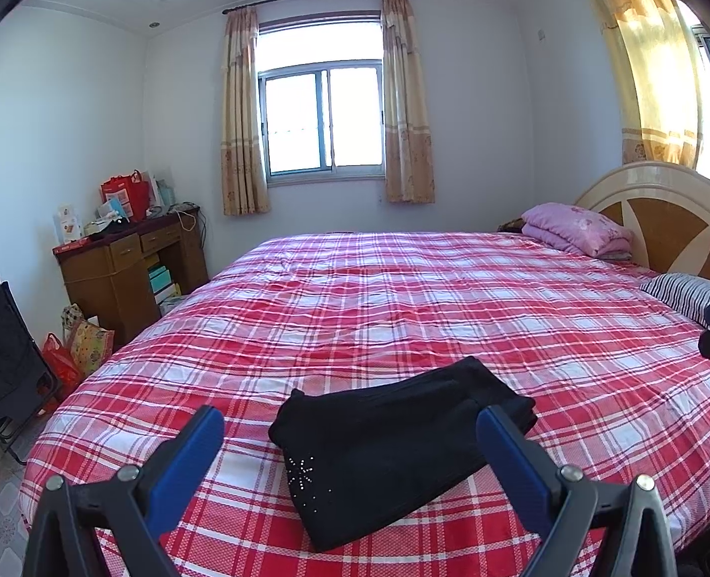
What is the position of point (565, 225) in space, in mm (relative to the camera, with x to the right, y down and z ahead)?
(1029, -333, 1224)

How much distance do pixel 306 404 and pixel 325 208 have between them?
223.4 cm

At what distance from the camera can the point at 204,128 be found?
217.4cm

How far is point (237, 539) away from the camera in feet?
0.625

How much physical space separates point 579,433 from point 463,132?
2440mm

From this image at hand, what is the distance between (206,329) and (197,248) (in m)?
2.078

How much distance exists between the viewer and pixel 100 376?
407mm

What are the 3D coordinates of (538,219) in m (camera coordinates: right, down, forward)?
(0.996, -0.396, 1.427)

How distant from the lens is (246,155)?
217.7 cm

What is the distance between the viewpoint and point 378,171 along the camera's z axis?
2.334 meters

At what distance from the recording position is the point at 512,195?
2.279 meters

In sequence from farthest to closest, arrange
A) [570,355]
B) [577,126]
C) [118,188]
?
[118,188], [577,126], [570,355]

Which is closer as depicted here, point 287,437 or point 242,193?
point 287,437

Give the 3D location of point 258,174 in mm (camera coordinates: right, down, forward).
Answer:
(-759, -924, 2244)

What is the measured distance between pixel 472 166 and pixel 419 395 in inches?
93.55

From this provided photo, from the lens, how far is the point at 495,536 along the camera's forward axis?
19.1 cm

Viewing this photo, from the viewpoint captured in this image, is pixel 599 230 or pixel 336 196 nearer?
pixel 599 230

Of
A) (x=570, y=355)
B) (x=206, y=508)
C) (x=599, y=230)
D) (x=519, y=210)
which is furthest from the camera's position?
(x=519, y=210)

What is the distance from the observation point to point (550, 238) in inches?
52.46

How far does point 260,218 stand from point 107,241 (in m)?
1.312

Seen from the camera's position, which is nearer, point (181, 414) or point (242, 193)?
point (181, 414)

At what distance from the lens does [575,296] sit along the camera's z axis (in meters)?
0.714

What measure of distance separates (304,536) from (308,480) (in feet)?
0.187
